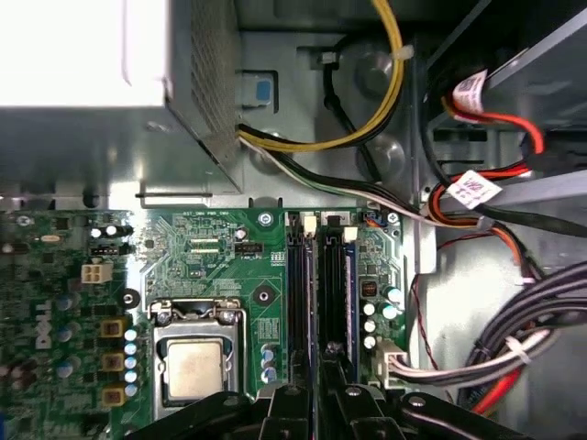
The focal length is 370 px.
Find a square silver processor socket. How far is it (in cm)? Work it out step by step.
Position in the image: (194, 361)
Endpoints: (165, 370), (224, 368)
Span in the image = √((224 − 165)² + (370 − 368)²) = 59 px
Actual span ≈ 3.2 cm
Depth = focal length × actual span / span in the image = 370 × 3.2 / 59 = 20.1 cm
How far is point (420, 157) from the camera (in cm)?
21.8
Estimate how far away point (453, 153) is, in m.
0.217
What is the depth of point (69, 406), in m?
0.197
